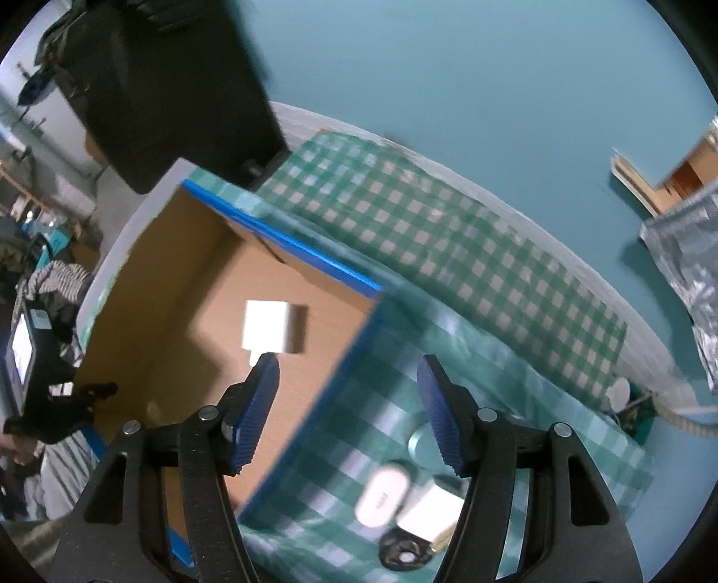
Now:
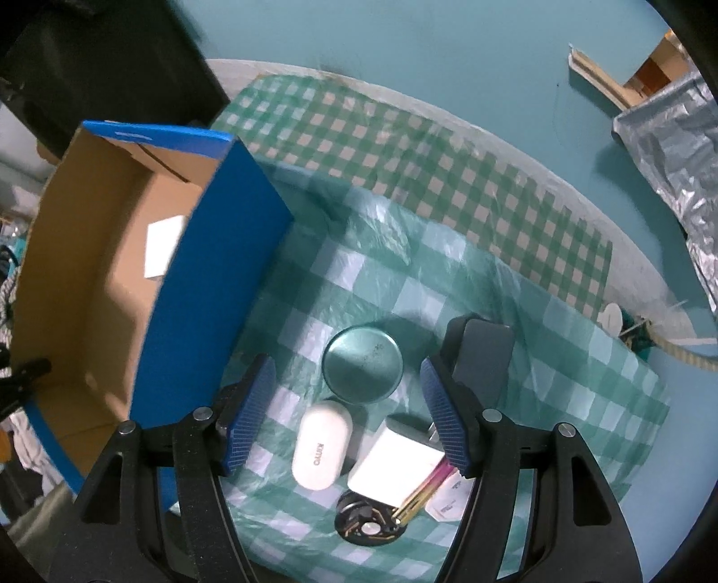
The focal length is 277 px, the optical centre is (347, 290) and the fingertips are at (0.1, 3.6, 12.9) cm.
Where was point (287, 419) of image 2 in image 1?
[356, 474]
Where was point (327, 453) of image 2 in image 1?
[389, 501]
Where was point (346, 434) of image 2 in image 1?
[405, 488]
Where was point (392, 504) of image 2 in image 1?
[427, 539]
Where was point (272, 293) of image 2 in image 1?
[358, 379]
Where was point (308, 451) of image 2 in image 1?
[373, 499]
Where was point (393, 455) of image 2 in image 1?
[435, 503]
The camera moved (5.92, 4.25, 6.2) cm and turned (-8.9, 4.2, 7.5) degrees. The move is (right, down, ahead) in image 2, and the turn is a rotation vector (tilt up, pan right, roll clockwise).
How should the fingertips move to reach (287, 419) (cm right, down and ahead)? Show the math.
In image 1: (356, 474)
Lens distortion: too large to triangulate
Depth ≈ 19.8 cm
Right of the camera ≈ -4.7 cm
Down from the camera ≈ 10.1 cm
Offset = (right, down, depth) - fingertips = (-4.7, 10.1, 19.8) - (0.1, 3.6, 12.9) = (-4.8, 6.5, 6.9) cm
Between the fingers? no
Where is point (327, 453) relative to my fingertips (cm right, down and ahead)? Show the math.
In image 1: (389, 501)
Lens distortion: too large to triangulate
Depth ≈ 16.8 cm
Right of the camera ≈ -1.4 cm
Down from the camera ≈ 11.3 cm
Offset = (right, down, depth) - fingertips = (-1.4, 11.3, 16.8) - (0.1, 3.6, 12.9) = (-1.5, 7.7, 3.9) cm
Between the fingers? no
